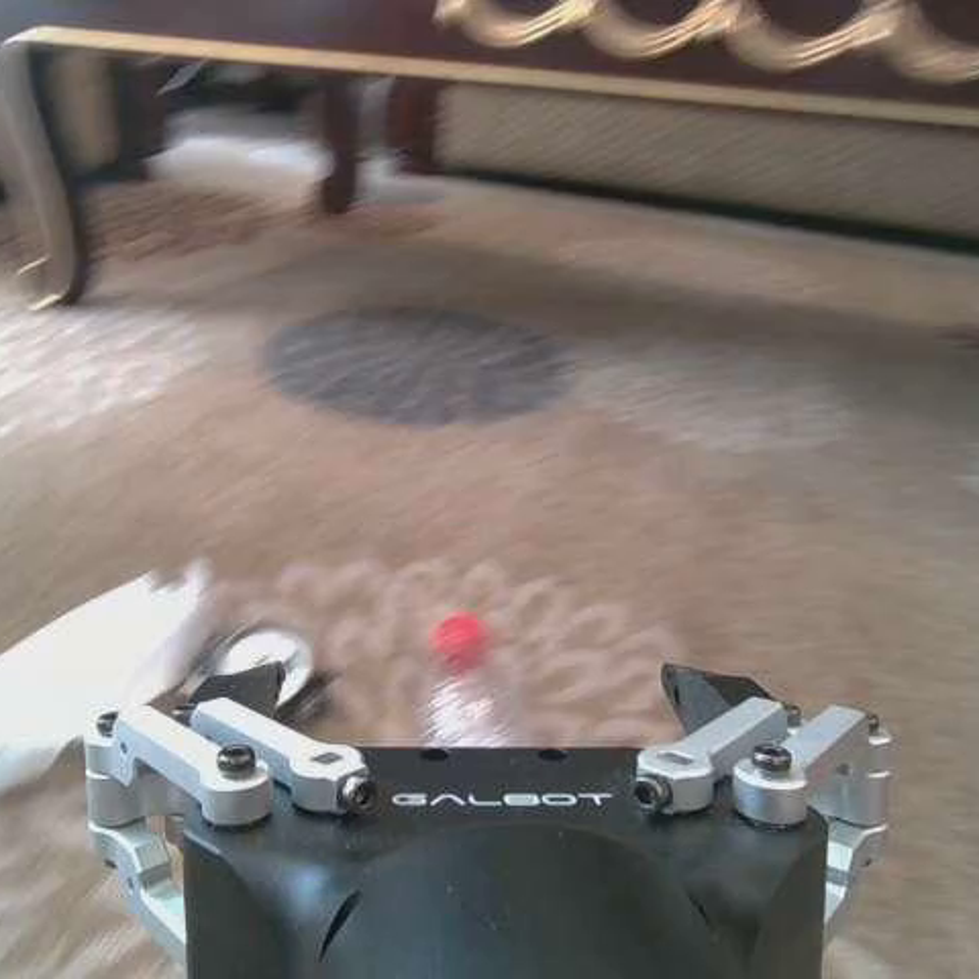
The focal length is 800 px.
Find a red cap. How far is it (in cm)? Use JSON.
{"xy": [457, 643], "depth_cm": 47.5}
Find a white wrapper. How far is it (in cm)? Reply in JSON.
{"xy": [39, 686], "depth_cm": 46.3}
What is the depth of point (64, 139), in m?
0.94
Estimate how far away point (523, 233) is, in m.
1.50
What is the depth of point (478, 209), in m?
1.65
